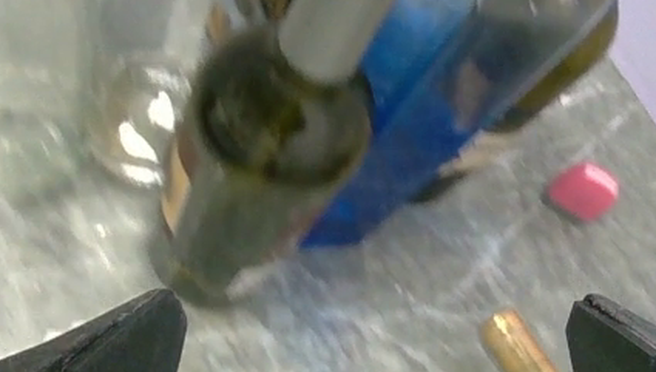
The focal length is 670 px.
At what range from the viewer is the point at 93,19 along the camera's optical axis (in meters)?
0.30

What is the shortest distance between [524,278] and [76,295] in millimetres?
311

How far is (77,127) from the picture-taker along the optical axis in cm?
36.8

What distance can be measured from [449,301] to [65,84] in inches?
11.21

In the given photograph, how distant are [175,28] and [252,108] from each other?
26.6 centimetres

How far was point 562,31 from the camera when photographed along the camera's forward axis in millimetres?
249

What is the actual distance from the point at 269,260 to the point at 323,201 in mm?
71

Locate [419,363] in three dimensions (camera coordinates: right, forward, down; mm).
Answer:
(62, 442, 120)

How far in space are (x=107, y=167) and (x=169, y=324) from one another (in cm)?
30.1

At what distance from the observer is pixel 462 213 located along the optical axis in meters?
0.51

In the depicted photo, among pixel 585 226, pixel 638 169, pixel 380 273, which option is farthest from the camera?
pixel 638 169

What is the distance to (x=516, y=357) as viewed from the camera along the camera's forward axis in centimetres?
41.1

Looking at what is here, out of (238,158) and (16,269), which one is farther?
(16,269)

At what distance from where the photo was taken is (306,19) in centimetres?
21.7

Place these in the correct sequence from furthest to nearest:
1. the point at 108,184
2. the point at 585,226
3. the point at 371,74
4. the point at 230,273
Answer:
the point at 585,226
the point at 108,184
the point at 230,273
the point at 371,74

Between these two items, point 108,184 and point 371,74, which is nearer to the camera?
point 371,74

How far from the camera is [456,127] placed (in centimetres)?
30.9

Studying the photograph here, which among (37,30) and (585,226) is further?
(585,226)

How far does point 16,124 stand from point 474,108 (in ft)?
0.70

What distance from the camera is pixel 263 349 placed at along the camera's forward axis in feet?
1.36

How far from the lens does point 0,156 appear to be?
36.1 centimetres

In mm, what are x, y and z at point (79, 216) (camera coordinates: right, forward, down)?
(-145, 413, 19)

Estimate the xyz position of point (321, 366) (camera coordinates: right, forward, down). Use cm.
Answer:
(-0.3, 42.0, 11.4)
